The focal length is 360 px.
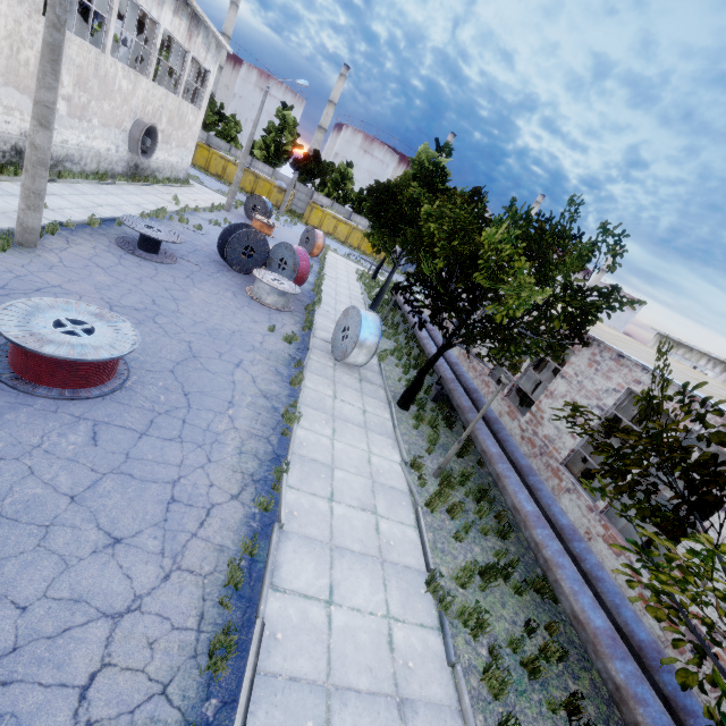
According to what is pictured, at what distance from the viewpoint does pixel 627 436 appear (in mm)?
3410

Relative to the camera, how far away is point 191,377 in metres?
8.47

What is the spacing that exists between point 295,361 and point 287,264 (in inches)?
286

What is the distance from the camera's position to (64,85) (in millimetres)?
14586

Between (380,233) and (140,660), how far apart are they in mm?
18266

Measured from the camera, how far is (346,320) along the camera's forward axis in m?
13.3

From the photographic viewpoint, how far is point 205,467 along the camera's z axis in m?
6.46

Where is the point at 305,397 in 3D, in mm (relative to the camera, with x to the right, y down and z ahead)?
(-1594, 963, 10102)

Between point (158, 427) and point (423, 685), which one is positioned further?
point (158, 427)

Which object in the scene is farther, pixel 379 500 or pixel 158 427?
pixel 379 500

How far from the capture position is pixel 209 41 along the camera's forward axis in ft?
78.8

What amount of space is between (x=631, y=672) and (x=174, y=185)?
32.4 m

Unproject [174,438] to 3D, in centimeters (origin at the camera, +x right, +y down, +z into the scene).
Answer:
(-348, 139, 669)

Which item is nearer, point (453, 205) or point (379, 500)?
point (379, 500)

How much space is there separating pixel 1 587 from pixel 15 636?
583 millimetres

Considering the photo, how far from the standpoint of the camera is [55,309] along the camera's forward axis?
6805 mm

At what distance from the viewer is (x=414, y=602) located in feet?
20.1

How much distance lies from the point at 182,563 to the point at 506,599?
240 inches

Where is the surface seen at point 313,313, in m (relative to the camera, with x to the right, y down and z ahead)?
(-2.27, -2.27, 16.70)

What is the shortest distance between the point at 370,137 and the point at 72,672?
8447 centimetres

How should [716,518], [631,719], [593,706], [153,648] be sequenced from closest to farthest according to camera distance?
[153,648]
[631,719]
[593,706]
[716,518]

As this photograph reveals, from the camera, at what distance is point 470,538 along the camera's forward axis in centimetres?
827

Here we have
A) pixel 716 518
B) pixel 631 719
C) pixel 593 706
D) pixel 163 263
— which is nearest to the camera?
pixel 631 719
